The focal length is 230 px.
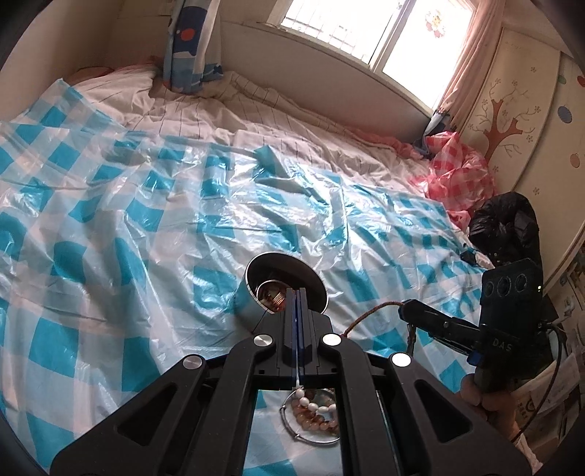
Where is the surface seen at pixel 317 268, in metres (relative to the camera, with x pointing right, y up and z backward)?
(0.041, -0.046, -0.341)

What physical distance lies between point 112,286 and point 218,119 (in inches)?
26.70

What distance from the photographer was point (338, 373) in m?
0.065

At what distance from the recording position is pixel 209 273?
0.255 metres

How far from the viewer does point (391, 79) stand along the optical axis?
1043 mm

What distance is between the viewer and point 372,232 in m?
0.447

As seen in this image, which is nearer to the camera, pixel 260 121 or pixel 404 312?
pixel 404 312

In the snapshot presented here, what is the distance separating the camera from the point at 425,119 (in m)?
1.171

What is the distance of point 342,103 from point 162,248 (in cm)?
114.5

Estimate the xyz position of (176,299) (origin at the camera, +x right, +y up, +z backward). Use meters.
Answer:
(-0.121, -0.064, -0.211)

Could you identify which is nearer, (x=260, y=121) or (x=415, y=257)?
(x=415, y=257)

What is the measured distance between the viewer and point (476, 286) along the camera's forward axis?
484mm

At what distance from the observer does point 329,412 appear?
0.172m

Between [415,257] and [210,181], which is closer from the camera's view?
[210,181]

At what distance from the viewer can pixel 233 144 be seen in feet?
1.808

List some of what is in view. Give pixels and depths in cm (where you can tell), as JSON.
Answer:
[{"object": "white bead bracelet", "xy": [314, 403]}, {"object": "thin pale thread", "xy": [298, 369]}, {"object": "amber bead bracelet", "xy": [314, 421]}, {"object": "bed", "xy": [278, 106], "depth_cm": 88.8}]

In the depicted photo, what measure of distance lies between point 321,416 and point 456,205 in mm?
1169

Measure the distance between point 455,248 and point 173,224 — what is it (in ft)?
2.604
